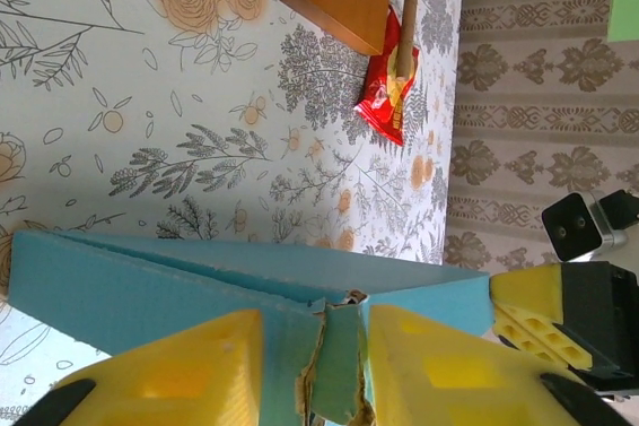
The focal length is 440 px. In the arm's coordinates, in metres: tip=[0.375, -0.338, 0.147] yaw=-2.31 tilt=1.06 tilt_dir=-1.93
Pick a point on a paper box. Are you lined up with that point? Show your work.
Paper box: pixel (117, 294)
Spot straight below the gripper: (181, 290)
Error right in the picture: about -0.005 m
Error up in the picture: about -0.003 m
Picture right, in the arm's axes = (cos(yaw), sin(yaw)) = (cos(-2.31), sin(-2.31)) = (-0.674, -0.739)
Picture up, in the arm's axes = (-sin(yaw), cos(yaw)) = (0.739, -0.674)
Move = error right * picture right + error up * picture up = -0.005 * (-0.674, -0.739) + (-0.003) * (0.739, -0.674) = (0.001, 0.006) m
Goal = tip + move = (0.375, -0.338) + (0.001, 0.006) = (0.376, -0.332) m
Length of the move = sqrt(0.001^2 + 0.006^2) = 0.006 m
Lined up (within 0.02 m)? 0.006 < 0.02, so yes
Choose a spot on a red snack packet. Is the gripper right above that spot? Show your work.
Red snack packet: pixel (381, 104)
Spot straight below the gripper: (181, 290)
Error right in the picture: about 0.284 m
Error up in the picture: about 0.052 m
Picture right, in the arm's axes = (cos(yaw), sin(yaw)) = (cos(-2.31), sin(-2.31)) = (-0.674, -0.739)
Picture up, in the arm's axes = (-sin(yaw), cos(yaw)) = (0.739, -0.674)
Move = error right * picture right + error up * picture up = 0.284 * (-0.674, -0.739) + 0.052 * (0.739, -0.674) = (-0.153, -0.245) m
Goal = tip + move = (0.375, -0.338) + (-0.153, -0.245) = (0.222, -0.583) m
Length of the move = sqrt((-0.153)^2 + (-0.245)^2) = 0.289 m
Lined up (within 0.02 m)? 0.289 >= 0.02, so no
